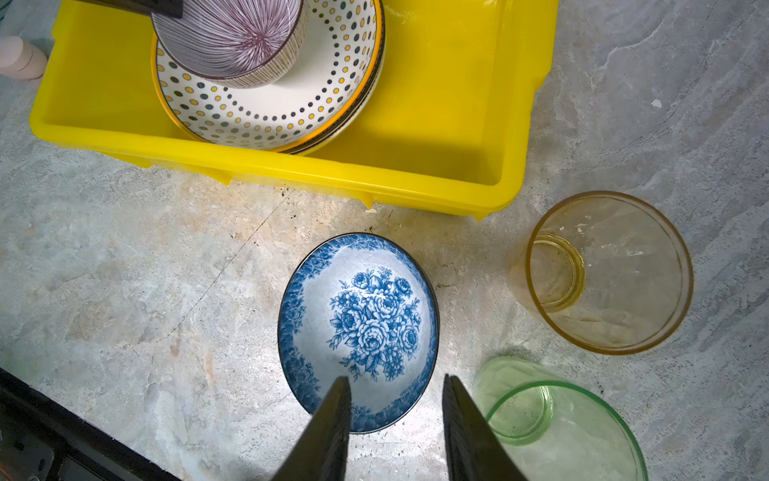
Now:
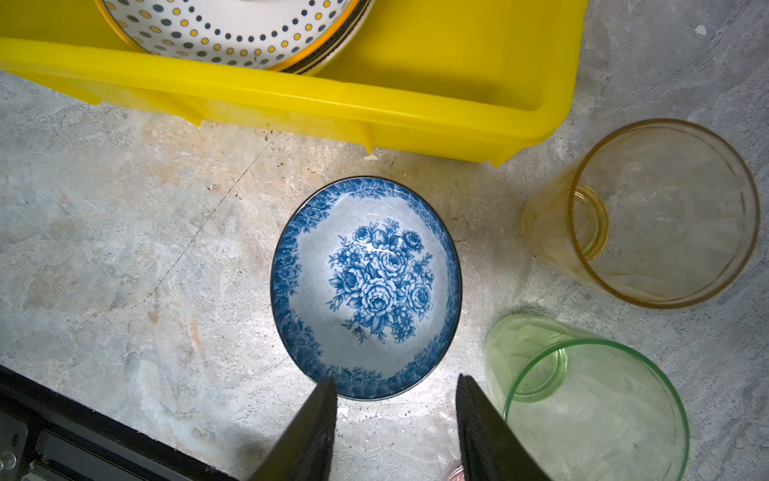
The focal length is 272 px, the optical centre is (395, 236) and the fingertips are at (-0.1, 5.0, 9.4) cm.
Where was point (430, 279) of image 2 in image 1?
[418, 321]
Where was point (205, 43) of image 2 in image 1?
[238, 122]
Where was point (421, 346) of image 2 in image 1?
[407, 384]
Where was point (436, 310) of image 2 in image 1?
[422, 350]
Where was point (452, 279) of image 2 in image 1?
[431, 324]
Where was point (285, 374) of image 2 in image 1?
[288, 409]
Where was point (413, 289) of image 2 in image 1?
[403, 330]
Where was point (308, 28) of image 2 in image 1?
[320, 109]
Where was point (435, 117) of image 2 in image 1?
[416, 190]
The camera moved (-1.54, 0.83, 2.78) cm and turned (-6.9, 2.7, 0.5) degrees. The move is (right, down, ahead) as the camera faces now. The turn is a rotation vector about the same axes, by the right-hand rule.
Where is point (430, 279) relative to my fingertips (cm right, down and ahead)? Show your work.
In image 1: (418, 321)
Lens distortion: small
Without the rotation = (418, 321) rotated by (6.9, -2.7, -0.5) degrees = (405, 286)
Parallax in x = 405 - 430 = -25 px
Pixels from centre = 405 - 395 = 10 px
Depth = (focal length * move right - pixels from centre * move ahead) / parallax = (272 * (-1.54) - 10 * 2.78) / (-25) = (-418.88 - 27.8) / (-25) = -446.68 / (-25) = 17.9 cm
Right of the camera ≈ 2.3 cm
Down from the camera ≈ 2.6 cm
From the fingertips = (right, down, depth) - fingertips = (2.3, 2.6, 17.9) - (-0.1, 5.0, 9.4) = (2.4, -2.4, 8.5) cm
Between the fingers? no
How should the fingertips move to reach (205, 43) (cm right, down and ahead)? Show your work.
In image 1: (238, 122)
Lens distortion: small, but non-square pixels can throw off triangulation
Depth ≈ 20.2 cm
Right of the camera ≈ -14.2 cm
Down from the camera ≈ -13.5 cm
From the fingertips = (right, down, depth) - fingertips = (-14.2, -13.5, 20.2) - (-0.1, 5.0, 9.4) = (-14.1, -18.5, 10.8) cm
Between the fingers? no
